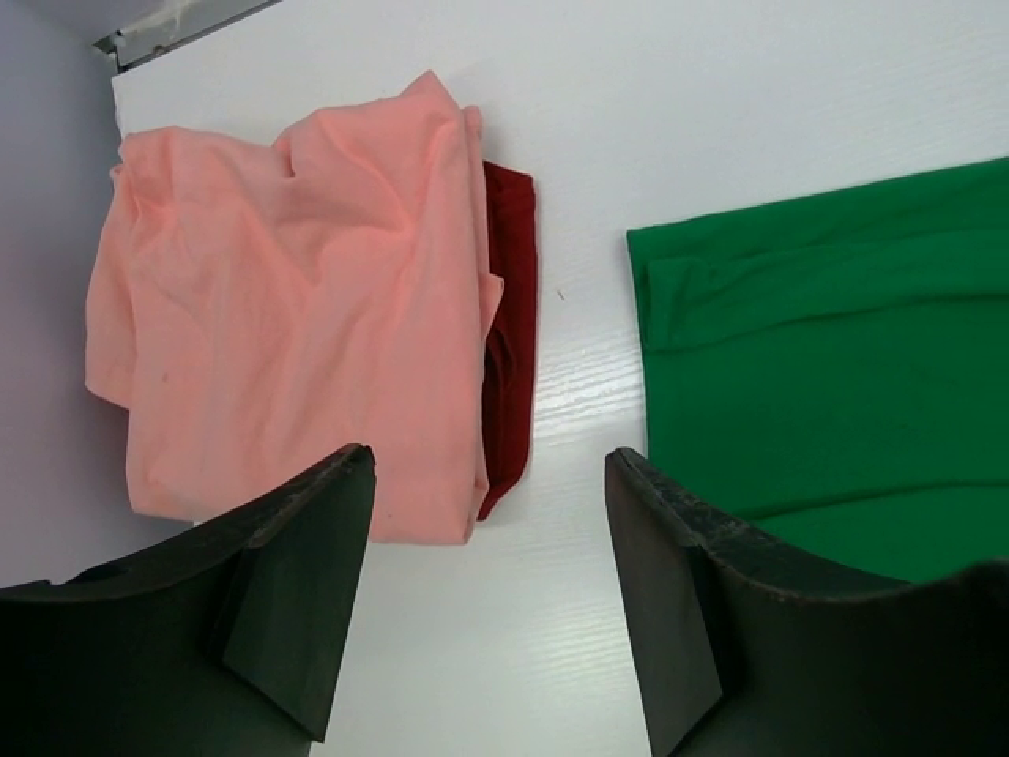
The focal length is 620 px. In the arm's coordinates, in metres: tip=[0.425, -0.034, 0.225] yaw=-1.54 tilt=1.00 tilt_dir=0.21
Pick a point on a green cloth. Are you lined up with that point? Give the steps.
Green cloth: at (825, 331)
Going straight down, the gripper lands at: (597, 446)
Gap right in the image ≈ 0.120 m
Gap up in the image ≈ 0.059 m
Image right, in the arm's axes = (cos(yaw), sin(yaw)) = (cos(-1.54), sin(-1.54)) = (0.031, -1.000)
Image up, in the arm's axes = (-sin(yaw), cos(yaw)) = (1.000, 0.031)
Move = gap right · image right + gap up · image up = 0.120 · (0.031, -1.000) + 0.059 · (1.000, 0.031) = (0.063, -0.118) m
Target = tip + move = (0.425, -0.034) + (0.063, -0.118) = (0.488, -0.152) m
Distance to move = √(0.063² + (-0.118)²) = 0.134 m
Lined up (within 0.02 m)? 0.134 ≥ 0.02, so no
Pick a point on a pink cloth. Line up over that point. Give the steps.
Pink cloth: at (295, 292)
Going straight down, the gripper lands at: (597, 446)
Gap right in the image ≈ -0.165 m
Gap up in the image ≈ 0.088 m
Image right, in the arm's axes = (cos(yaw), sin(yaw)) = (cos(-1.54), sin(-1.54)) = (0.031, -1.000)
Image up, in the arm's axes = (-sin(yaw), cos(yaw)) = (1.000, 0.031)
Move = gap right · image right + gap up · image up = -0.165 · (0.031, -1.000) + 0.088 · (1.000, 0.031) = (0.083, 0.168) m
Target = tip + move = (0.425, -0.034) + (0.083, 0.168) = (0.508, 0.134) m
Distance to move = √(0.083² + 0.168²) = 0.187 m
Lined up before moving (within 0.02 m)? 0.187 ≥ 0.02, so no
